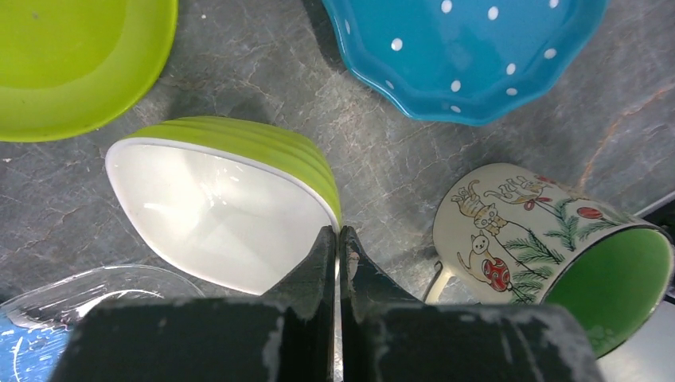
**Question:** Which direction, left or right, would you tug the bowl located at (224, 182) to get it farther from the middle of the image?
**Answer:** Left

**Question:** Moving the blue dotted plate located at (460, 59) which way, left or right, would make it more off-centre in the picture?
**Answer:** Right

